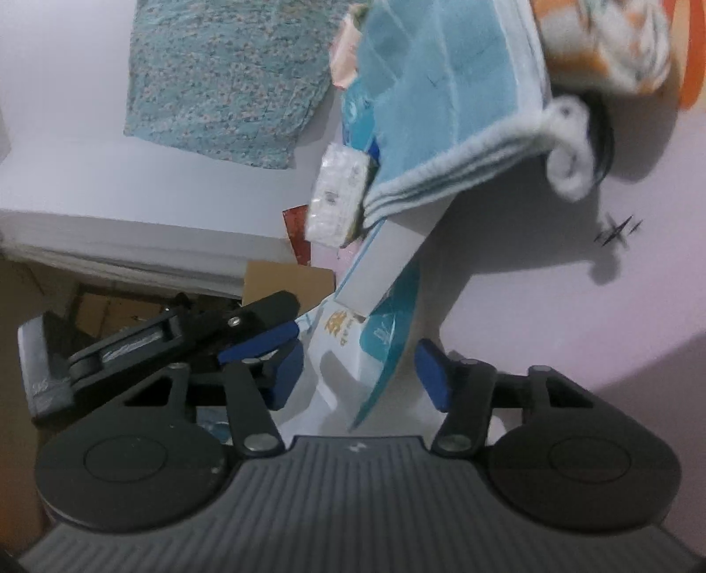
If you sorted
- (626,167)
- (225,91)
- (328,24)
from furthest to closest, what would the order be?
(225,91) → (328,24) → (626,167)

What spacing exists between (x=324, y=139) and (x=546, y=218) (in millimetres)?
1858

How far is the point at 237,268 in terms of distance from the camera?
1.572 m

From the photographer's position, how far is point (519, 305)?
117 mm

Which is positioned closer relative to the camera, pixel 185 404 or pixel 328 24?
pixel 185 404

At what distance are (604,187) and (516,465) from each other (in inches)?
3.49

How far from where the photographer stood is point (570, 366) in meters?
0.090

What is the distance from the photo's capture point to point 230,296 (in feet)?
5.516

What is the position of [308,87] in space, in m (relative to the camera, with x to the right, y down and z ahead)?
(-0.246, -0.943, 1.509)

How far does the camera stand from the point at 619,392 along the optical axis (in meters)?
0.069

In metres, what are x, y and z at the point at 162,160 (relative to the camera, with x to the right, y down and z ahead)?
(-1.123, -0.636, 1.600)

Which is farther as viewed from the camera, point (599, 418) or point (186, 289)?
point (186, 289)

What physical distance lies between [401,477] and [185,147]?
6.739 feet

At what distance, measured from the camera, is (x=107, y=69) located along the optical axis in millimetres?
1158

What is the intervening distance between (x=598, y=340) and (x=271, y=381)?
10.2 centimetres

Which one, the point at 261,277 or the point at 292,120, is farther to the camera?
the point at 292,120

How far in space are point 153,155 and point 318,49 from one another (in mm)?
1113

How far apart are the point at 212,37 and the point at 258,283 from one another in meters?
1.551

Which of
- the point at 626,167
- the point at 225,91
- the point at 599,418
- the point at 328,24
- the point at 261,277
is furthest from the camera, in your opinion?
the point at 225,91

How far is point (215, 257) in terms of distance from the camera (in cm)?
152.8

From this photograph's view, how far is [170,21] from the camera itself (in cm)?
107.0

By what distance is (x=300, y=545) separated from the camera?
33 mm

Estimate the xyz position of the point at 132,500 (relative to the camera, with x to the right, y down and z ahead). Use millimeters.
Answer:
(-36, 37, 33)
